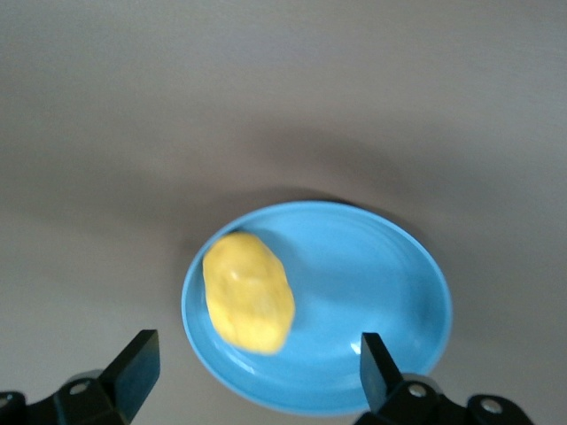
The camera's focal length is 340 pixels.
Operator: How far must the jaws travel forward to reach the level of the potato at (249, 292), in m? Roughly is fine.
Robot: The potato at (249, 292): 0.05 m.
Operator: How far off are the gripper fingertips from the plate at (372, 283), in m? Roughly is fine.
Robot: 0.12 m, roughly.
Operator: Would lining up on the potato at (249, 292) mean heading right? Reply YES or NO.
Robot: NO
